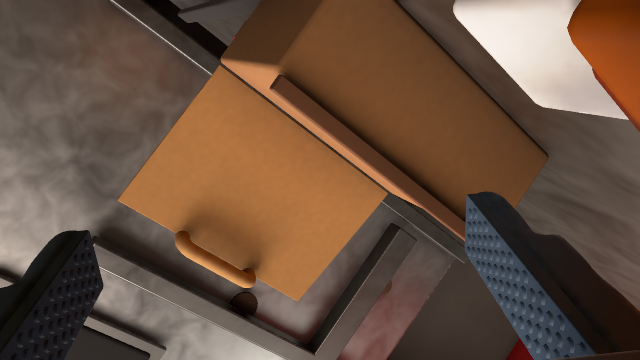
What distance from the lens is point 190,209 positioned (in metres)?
0.357

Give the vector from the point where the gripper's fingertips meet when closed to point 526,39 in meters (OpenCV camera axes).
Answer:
(0.065, -0.055, -0.022)

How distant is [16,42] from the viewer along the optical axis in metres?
0.851

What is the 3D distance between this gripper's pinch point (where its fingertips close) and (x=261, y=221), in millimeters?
215

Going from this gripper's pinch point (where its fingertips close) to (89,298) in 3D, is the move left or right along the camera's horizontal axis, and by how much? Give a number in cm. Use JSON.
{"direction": "left", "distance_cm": 5.3}

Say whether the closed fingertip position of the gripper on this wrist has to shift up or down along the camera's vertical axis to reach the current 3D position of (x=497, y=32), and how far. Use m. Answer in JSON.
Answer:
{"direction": "up", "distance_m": 0.058}

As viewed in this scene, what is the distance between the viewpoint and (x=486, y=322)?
2.017 m

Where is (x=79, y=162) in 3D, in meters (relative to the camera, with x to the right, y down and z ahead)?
(-0.415, -0.030, 0.929)

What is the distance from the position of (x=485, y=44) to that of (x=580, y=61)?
31mm

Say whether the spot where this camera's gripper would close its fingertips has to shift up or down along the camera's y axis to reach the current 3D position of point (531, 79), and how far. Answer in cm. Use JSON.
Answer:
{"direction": "up", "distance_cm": 4.8}

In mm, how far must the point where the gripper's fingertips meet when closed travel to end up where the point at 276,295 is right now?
1010

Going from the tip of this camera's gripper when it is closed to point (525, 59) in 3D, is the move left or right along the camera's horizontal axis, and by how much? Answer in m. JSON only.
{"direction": "right", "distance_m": 0.069}

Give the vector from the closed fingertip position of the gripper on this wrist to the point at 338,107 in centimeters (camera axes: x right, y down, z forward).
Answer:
(1.9, -5.1, 8.1)

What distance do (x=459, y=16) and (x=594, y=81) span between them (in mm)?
40

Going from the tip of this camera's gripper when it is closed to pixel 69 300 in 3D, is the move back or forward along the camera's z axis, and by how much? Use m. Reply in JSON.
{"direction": "back", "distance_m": 0.023}

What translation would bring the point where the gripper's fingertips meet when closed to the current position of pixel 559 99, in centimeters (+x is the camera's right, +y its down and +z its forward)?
(8.2, -4.2, -0.3)

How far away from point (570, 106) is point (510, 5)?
1.72 inches

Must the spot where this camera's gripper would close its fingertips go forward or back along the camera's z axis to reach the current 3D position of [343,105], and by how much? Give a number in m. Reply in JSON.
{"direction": "forward", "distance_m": 0.082}

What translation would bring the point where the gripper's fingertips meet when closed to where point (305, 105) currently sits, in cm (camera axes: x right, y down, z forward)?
(0.5, -5.1, 7.1)

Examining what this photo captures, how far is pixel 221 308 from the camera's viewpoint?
1050 millimetres
